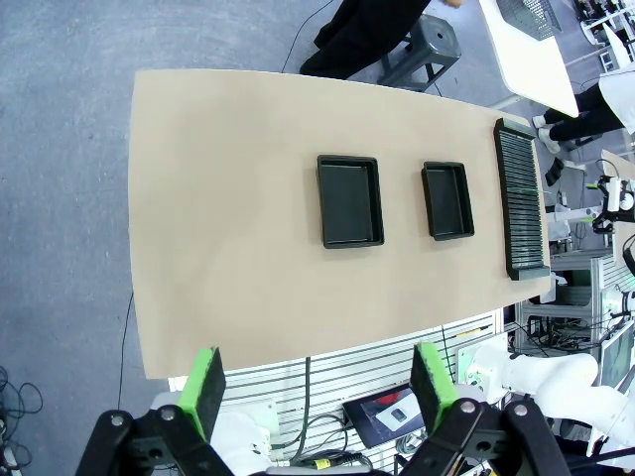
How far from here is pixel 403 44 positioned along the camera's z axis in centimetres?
194.5

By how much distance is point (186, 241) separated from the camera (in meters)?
0.618

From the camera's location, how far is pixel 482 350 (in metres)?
1.016

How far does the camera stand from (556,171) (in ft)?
8.446

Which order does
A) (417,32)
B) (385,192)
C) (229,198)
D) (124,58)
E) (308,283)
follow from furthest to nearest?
(417,32), (124,58), (385,192), (308,283), (229,198)

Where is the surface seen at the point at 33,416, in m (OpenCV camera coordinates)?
(-1.292, 0.785, 1.104)

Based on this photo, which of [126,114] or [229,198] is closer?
[229,198]

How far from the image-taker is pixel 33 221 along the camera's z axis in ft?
3.869

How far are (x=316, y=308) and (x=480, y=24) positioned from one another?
2.872 metres

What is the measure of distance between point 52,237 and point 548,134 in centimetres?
344.4

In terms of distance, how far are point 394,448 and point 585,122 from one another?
2.588m

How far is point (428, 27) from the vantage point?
1509mm

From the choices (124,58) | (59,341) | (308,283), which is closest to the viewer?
(308,283)

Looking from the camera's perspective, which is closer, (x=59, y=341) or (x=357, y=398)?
(x=357, y=398)

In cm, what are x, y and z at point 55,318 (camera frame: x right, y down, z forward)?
(-111.3, 32.0, 120.1)

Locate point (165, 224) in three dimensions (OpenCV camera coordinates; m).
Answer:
(-0.275, -0.033, 0.604)

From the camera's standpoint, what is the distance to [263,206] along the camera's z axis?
67.8 cm

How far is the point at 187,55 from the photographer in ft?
4.788

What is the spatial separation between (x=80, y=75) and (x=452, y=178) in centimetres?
160.0

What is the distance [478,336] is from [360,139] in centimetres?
73.8

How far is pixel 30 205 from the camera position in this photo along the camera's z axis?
117.2cm

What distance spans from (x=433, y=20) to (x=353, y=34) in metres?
0.668

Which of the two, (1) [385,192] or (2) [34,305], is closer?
(1) [385,192]
